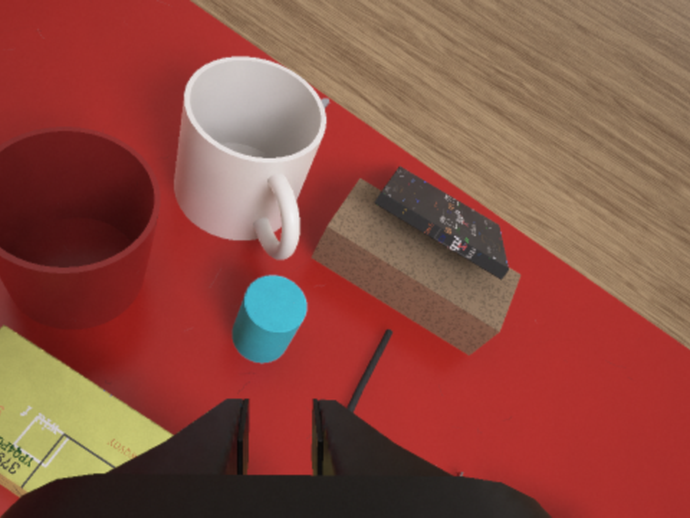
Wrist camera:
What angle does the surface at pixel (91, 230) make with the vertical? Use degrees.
About 90°.
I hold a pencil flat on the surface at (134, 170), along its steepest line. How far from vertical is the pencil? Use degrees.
About 4°.
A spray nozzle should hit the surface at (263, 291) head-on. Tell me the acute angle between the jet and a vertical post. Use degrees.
About 0°.
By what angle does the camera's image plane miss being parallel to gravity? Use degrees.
About 53°.
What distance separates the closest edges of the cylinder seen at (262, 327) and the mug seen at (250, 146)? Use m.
About 0.016 meters.
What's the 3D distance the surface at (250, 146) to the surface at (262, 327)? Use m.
About 0.162 meters.
